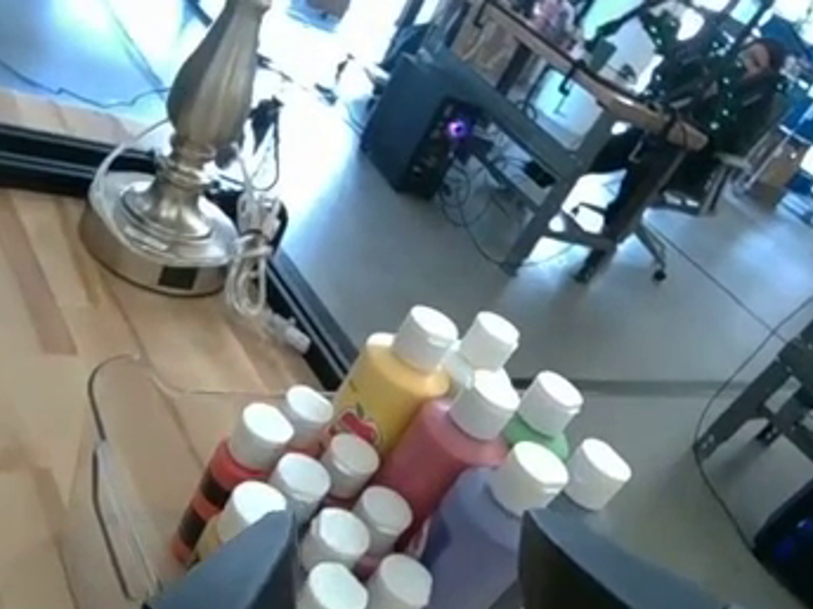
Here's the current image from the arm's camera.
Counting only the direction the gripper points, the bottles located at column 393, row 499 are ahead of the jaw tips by 0.24 m.
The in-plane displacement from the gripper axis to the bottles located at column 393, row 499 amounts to 0.01 m to the right and 0.11 m down.
